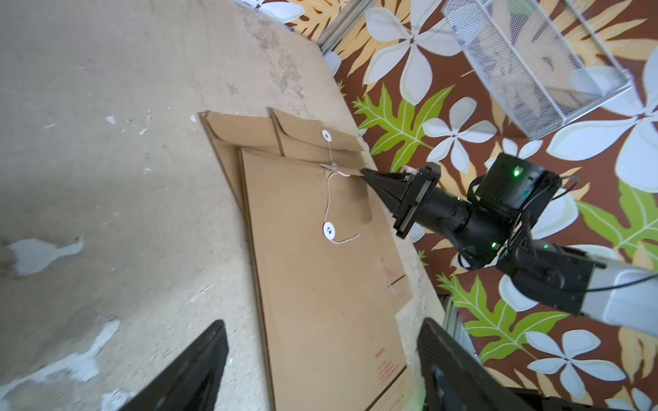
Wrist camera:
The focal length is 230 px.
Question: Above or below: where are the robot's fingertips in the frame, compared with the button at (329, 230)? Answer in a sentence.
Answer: The robot's fingertips appear below the button at (329, 230) in the frame.

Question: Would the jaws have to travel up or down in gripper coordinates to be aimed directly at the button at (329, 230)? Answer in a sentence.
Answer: In the gripper's frame, pointing straight at the button at (329, 230) requires the gripper to move down.

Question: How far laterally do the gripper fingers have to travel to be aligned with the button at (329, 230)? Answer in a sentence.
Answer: Compared with the fingertips, the button at (329, 230) sits off to the side by 0.5 centimetres right.

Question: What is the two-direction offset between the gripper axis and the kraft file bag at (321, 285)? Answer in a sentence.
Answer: The sideways and vertical offset from the gripper's axis to the kraft file bag at (321, 285) is 0.7 centimetres left and 13.4 centimetres down.

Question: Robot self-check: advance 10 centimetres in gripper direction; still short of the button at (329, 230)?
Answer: Yes

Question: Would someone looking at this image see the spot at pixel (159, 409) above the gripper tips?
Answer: No.

